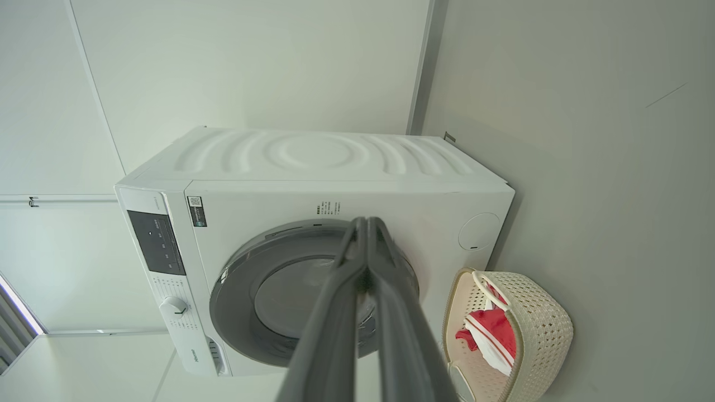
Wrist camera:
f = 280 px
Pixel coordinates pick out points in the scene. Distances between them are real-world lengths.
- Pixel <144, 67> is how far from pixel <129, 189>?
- approx. 576 mm
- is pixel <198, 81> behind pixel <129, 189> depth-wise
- yes
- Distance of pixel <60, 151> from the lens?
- approx. 814 mm
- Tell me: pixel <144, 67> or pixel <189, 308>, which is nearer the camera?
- pixel <189, 308>
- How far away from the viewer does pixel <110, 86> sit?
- approx. 758 mm
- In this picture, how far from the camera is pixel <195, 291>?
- approx. 475 mm
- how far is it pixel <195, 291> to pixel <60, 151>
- approx. 783 mm
